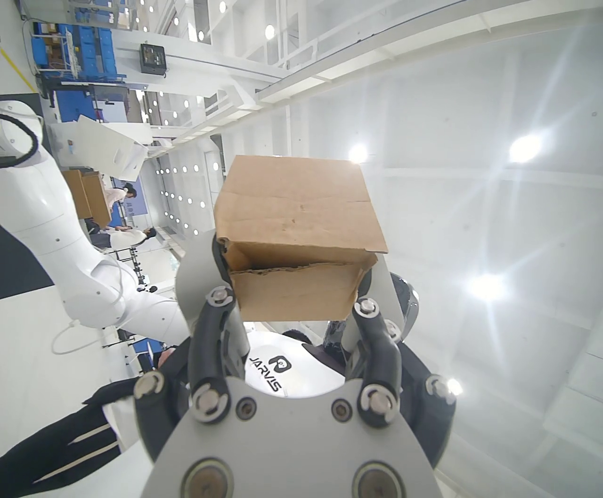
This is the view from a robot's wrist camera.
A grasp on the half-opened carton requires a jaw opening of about 7.5 centimeters.
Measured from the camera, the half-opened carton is 10.2 centimeters away.
